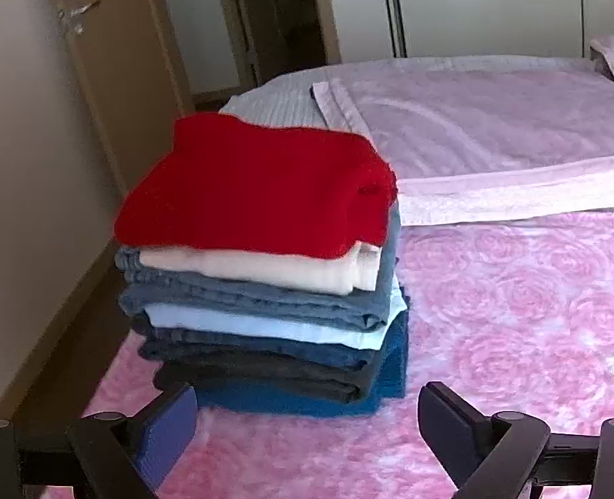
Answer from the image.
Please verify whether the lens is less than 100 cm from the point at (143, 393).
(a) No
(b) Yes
b
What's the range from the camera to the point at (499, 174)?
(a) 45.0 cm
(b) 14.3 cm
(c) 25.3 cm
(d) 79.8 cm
d
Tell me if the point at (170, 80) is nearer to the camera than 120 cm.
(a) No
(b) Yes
a
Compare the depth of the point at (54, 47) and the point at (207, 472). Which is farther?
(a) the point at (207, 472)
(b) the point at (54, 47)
b
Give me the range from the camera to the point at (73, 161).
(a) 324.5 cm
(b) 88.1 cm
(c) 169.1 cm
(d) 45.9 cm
c
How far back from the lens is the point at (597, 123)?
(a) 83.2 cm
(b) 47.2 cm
a
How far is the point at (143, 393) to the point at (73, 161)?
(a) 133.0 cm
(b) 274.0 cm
a
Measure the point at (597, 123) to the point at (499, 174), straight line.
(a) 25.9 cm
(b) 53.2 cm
a
